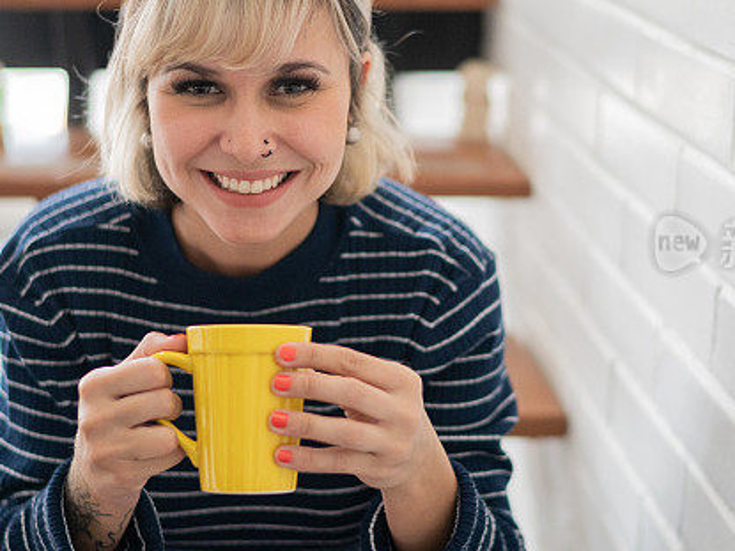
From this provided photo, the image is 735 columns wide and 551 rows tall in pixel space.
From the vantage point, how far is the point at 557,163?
6.01 ft

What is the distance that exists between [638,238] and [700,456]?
280mm

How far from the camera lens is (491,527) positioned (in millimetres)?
1258

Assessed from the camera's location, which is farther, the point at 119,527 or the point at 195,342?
the point at 119,527

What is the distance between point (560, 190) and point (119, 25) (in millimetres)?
736

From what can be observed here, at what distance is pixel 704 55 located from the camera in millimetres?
1248

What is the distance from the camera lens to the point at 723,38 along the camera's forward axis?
1199mm

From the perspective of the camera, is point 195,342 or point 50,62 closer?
point 195,342

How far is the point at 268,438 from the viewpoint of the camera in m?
1.00

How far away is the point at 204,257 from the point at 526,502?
3.13 ft

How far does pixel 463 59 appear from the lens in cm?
227

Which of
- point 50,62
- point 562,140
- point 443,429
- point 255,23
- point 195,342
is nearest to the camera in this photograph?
point 195,342

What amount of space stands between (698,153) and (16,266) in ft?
2.24

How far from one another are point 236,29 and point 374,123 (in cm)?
28

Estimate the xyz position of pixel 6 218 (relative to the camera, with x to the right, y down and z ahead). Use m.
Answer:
(-1.28, -0.20, 4.61)

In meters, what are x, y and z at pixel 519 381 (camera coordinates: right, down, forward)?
(0.22, 0.15, 1.92)

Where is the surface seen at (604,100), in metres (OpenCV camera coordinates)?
(0.28, -0.21, 1.58)

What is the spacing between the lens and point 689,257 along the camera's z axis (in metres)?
1.30

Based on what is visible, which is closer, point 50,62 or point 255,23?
point 255,23

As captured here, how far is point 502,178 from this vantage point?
6.47 ft

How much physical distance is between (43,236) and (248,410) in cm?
44

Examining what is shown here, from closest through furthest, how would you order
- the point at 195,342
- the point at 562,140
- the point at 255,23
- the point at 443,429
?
the point at 195,342 → the point at 255,23 → the point at 443,429 → the point at 562,140

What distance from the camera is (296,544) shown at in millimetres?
1411
